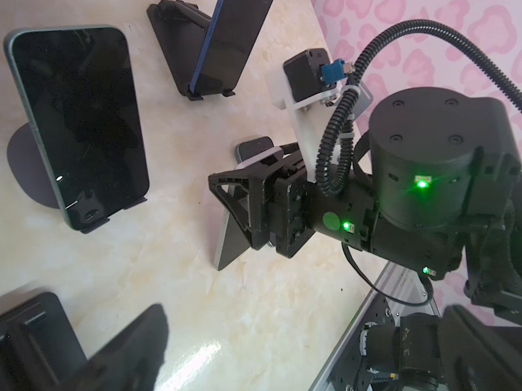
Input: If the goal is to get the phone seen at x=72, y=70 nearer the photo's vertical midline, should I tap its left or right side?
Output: left
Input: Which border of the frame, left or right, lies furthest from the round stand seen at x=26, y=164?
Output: right
